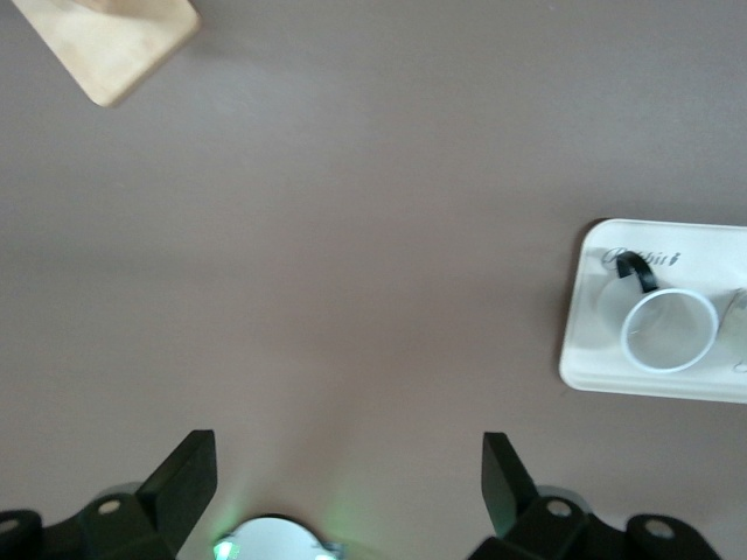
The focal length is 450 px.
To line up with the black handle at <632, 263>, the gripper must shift right.
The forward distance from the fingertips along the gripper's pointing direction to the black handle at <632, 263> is 31.5 centimetres.
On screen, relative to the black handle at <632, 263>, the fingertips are lower.
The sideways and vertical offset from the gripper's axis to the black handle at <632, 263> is 27.7 centimetres to the right and 5.8 centimetres up.
